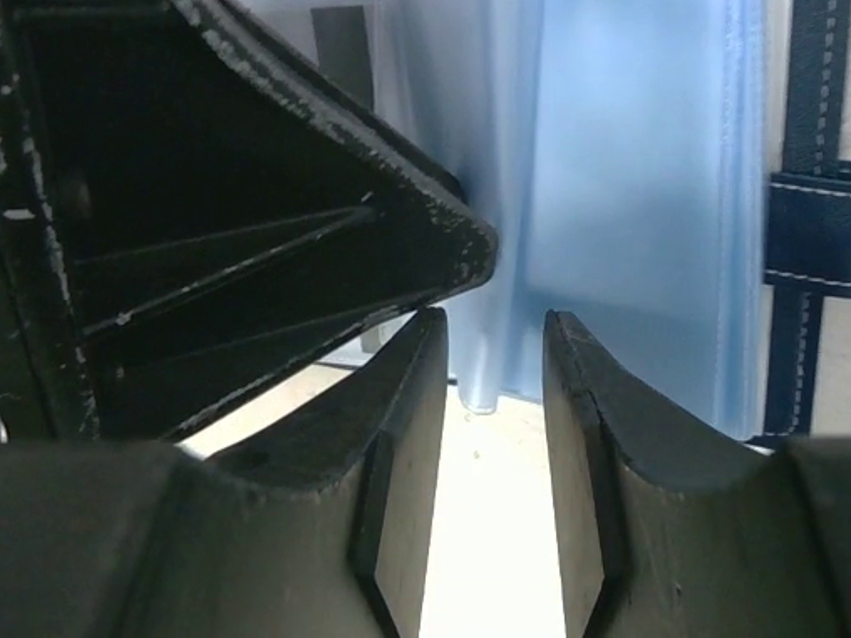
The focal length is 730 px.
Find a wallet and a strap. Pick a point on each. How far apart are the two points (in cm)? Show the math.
Wallet: pixel (608, 69), depth ≈ 14.2 cm
Strap: pixel (830, 210), depth ≈ 13.3 cm
Difference in the image plane ≈ 4.8 cm
Depth difference = 14.2 - 13.3 = 0.9 cm
Total distance = √(difference in the image plane² + depth difference²) = √(4.8² + 0.9²) = 4.9 cm
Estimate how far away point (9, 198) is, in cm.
7.8
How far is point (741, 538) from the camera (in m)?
0.04
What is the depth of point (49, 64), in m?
0.08
